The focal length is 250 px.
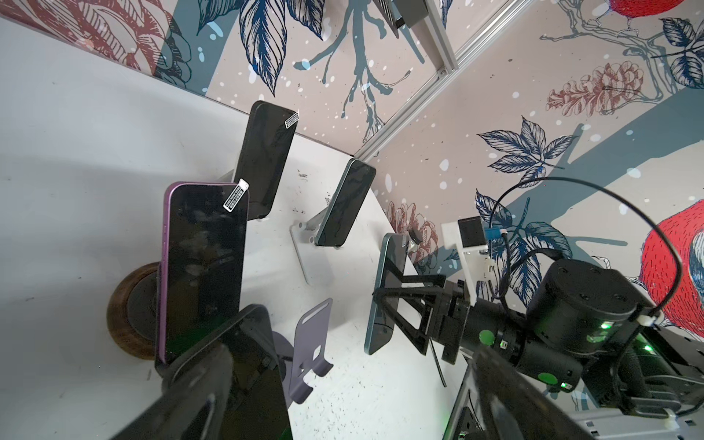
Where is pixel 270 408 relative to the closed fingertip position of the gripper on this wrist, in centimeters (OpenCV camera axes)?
(-6.0, 8.6, 9.0)

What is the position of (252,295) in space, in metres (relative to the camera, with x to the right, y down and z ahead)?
(-0.131, 0.101, 0.330)

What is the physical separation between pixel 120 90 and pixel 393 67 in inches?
24.37

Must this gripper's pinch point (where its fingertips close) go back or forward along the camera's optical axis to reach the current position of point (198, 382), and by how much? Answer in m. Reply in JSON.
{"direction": "back", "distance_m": 0.020}

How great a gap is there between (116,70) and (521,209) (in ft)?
2.900

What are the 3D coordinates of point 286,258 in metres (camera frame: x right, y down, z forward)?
(-0.106, 0.067, 0.410)

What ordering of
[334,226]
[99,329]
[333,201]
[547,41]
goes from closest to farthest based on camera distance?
[99,329]
[333,201]
[334,226]
[547,41]

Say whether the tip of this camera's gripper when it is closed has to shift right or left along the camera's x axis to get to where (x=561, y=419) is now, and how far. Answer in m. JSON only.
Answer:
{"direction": "right", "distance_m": 0.053}

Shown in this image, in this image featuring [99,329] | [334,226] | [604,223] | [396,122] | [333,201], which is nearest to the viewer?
[99,329]

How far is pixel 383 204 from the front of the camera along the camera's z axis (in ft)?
3.038

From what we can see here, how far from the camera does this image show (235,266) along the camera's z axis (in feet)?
0.796

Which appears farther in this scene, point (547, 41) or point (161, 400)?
point (547, 41)

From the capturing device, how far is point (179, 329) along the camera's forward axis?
206 mm

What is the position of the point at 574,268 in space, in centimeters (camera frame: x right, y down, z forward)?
(20.6, 4.6, 22.6)

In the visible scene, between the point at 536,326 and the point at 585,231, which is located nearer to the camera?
the point at 536,326

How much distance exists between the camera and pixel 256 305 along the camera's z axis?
0.581 feet

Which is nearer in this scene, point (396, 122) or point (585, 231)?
point (585, 231)

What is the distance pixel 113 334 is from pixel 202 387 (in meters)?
0.216

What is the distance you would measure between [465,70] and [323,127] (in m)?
0.470

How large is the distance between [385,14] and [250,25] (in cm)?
25.0

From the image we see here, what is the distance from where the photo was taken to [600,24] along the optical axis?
1.917ft

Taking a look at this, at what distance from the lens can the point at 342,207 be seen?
405 mm

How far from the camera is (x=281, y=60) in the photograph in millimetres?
545

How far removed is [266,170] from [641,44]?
2.751 ft

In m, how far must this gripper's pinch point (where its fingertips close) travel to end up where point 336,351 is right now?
0.323

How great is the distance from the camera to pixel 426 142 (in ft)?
2.729

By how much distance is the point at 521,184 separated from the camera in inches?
26.28
